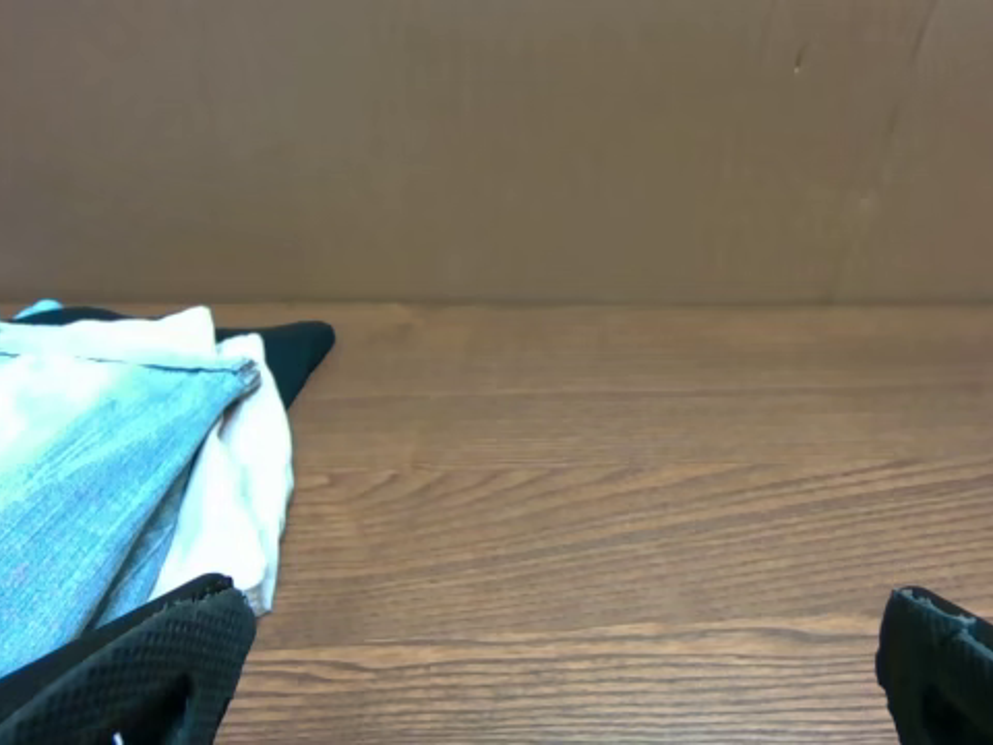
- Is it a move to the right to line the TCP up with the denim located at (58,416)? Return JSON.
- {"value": false}
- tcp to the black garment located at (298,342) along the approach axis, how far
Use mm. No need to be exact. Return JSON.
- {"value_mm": 384}
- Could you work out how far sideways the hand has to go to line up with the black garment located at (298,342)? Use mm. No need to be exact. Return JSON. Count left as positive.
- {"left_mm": 196}
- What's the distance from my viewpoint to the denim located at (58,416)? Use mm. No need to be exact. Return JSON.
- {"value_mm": 317}
